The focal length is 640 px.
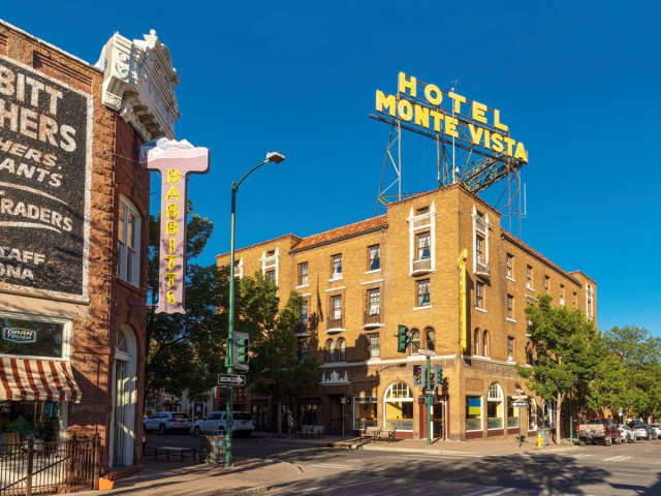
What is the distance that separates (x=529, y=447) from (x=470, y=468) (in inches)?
568

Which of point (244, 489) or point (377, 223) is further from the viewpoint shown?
point (377, 223)

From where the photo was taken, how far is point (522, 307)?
159 feet

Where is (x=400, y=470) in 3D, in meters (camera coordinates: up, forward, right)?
(-7.24, 20.92, 2.27)

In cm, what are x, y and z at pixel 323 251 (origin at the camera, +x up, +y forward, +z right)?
(-27, 4850, -51)

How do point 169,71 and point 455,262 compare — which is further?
point 455,262

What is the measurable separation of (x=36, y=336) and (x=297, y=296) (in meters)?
32.4

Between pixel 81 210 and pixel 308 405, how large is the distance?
1340 inches

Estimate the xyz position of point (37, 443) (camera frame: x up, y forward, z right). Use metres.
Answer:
(-4.45, 14.62, -6.66)

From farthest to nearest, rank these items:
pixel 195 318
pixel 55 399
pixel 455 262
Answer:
pixel 455 262 > pixel 195 318 > pixel 55 399

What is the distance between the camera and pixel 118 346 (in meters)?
18.9

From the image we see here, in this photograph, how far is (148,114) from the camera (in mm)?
19406

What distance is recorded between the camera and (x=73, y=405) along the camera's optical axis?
15688 mm

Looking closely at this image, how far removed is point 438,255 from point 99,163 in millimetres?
26814

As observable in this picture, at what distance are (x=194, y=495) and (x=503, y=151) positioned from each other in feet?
132

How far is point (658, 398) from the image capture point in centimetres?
6172

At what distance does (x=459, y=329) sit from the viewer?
126 ft

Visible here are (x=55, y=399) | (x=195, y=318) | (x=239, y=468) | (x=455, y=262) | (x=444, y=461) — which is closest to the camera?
(x=55, y=399)

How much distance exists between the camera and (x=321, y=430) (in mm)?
42250

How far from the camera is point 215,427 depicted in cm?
4381

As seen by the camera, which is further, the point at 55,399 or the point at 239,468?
the point at 239,468

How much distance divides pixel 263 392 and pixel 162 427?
11.3m

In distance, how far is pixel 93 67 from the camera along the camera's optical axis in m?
17.4
